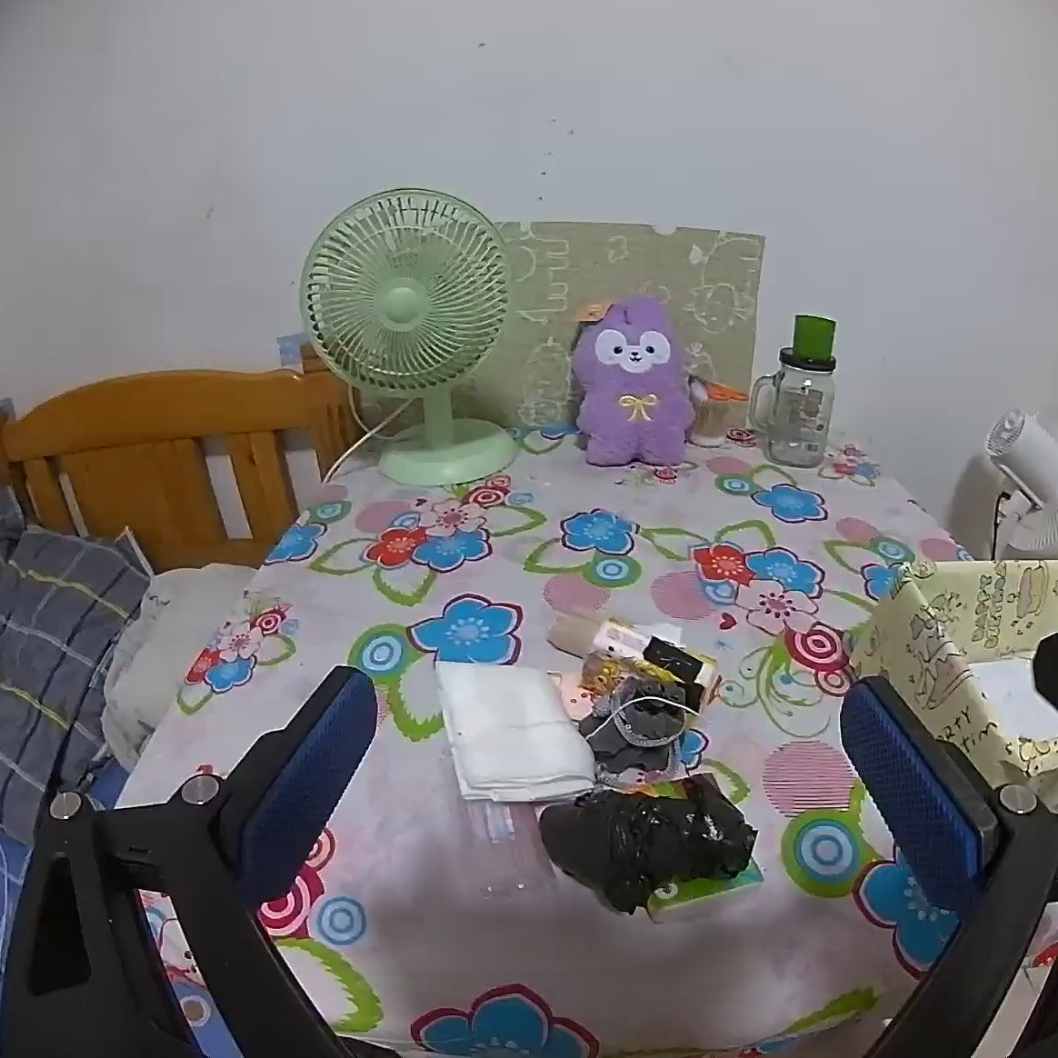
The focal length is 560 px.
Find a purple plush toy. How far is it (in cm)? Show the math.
Location: (627, 362)
Opposite edges: (583, 395), (686, 374)
Size in pixels = √((686 - 583)² + (395 - 374)²) = 105 px
Actual size ≈ 12.8 cm
Distance = focal length × actual size / size in pixels = 560 × 12.8 / 105 = 68.3 cm
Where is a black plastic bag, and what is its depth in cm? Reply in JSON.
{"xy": [617, 843], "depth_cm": 20.5}
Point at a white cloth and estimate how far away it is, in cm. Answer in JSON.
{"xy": [516, 743], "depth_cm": 26.4}
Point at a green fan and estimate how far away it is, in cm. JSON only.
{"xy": [405, 280], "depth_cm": 46.0}
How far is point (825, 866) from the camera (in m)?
0.233
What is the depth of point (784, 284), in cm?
70.6
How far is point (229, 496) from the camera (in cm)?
76.8
